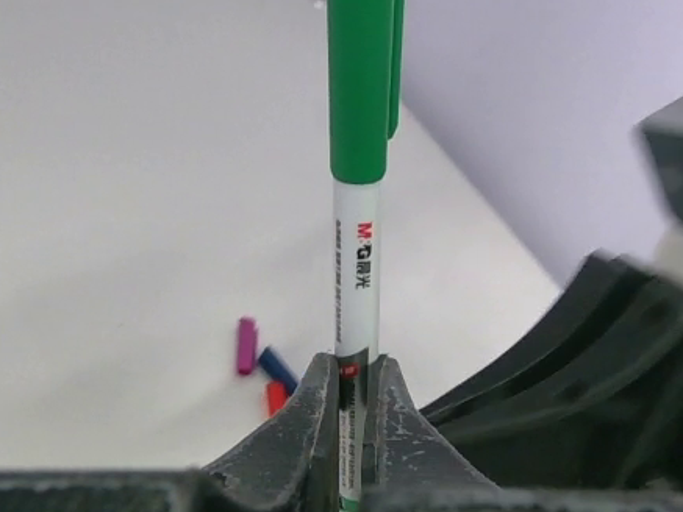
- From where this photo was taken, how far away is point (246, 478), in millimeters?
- 77 millimeters
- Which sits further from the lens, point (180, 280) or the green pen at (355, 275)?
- point (180, 280)
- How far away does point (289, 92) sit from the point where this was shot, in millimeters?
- 663 millimeters
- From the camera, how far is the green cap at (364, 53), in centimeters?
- 11.0 centimeters
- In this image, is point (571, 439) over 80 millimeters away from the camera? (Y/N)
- Y
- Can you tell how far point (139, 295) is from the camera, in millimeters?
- 412 millimeters
